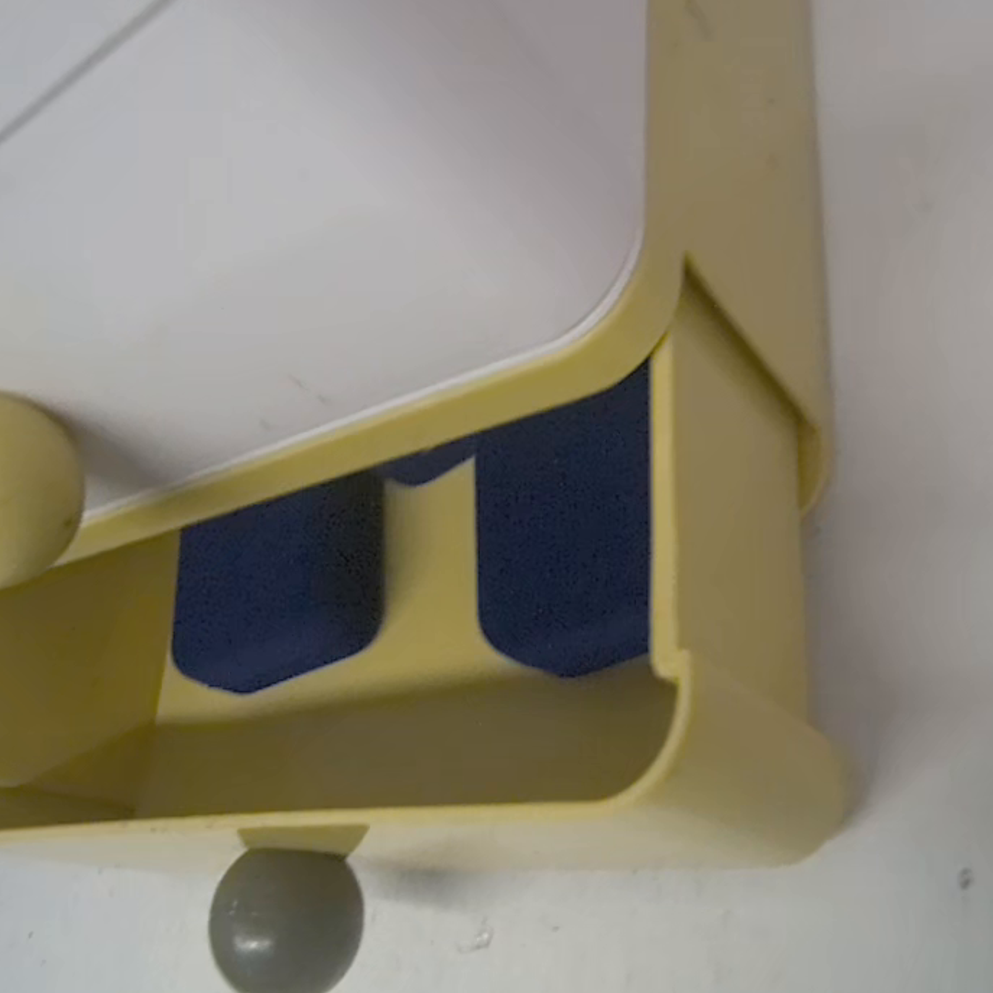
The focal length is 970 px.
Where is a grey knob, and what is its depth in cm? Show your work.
Pixel: (286, 922)
Edge pixels: (209, 920), (360, 936)
Size in pixels = sqrt((360 - 209)^2 + (936 - 920)^2) = 152 px
Actual size ≈ 2.8 cm
Distance = focal length * actual size / size in pixels = 970 * 2.8 / 152 = 17.9 cm
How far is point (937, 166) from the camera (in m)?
0.184
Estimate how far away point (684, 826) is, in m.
0.129
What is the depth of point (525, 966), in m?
0.185
